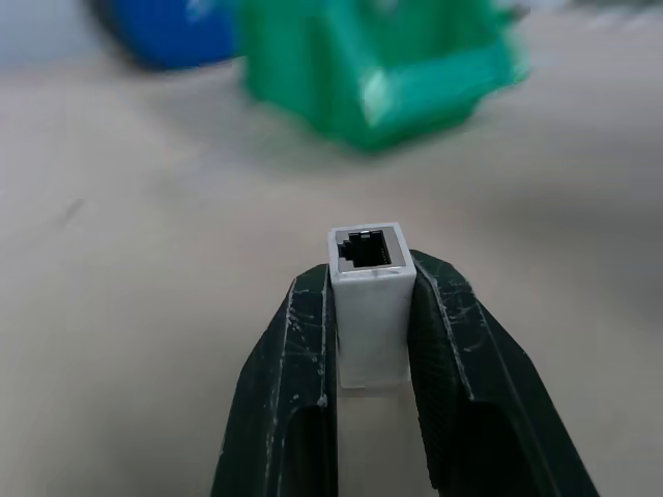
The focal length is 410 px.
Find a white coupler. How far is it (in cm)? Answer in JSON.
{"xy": [370, 300], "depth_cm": 8.5}
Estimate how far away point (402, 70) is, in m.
0.198
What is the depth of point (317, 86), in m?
0.209
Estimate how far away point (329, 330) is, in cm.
6.9
